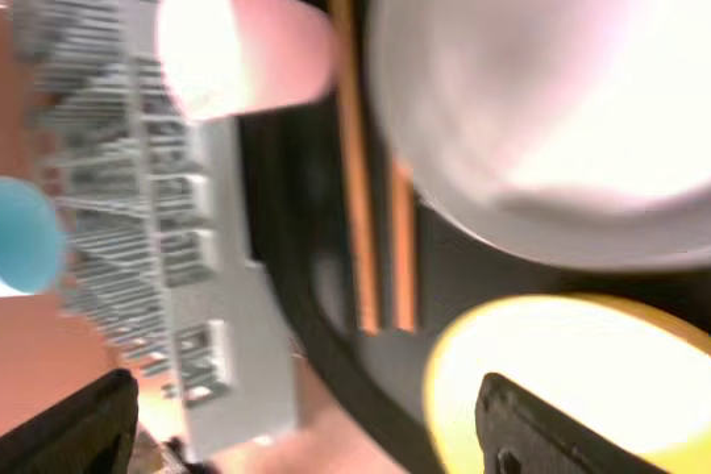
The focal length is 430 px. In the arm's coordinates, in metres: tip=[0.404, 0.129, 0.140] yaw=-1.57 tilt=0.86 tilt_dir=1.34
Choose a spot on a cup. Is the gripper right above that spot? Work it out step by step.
Cup: pixel (245, 50)
Spot straight below the gripper: (552, 261)
Gap right in the picture ≈ -0.131 m
Gap up in the picture ≈ 0.093 m
Picture right, in the arm's axes = (cos(yaw), sin(yaw)) = (cos(-1.57), sin(-1.57)) = (0.001, -1.000)
Picture up, in the arm's axes = (-sin(yaw), cos(yaw)) = (1.000, 0.001)
Move = gap right · picture right + gap up · picture up = -0.131 · (0.001, -1.000) + 0.093 · (1.000, 0.001) = (0.093, 0.131) m
Goal = tip + move = (0.404, 0.129) + (0.093, 0.131) = (0.497, 0.260) m
Distance to move = √(0.093² + 0.131²) = 0.161 m
Lined up (within 0.02 m)? 0.161 ≥ 0.02, so no
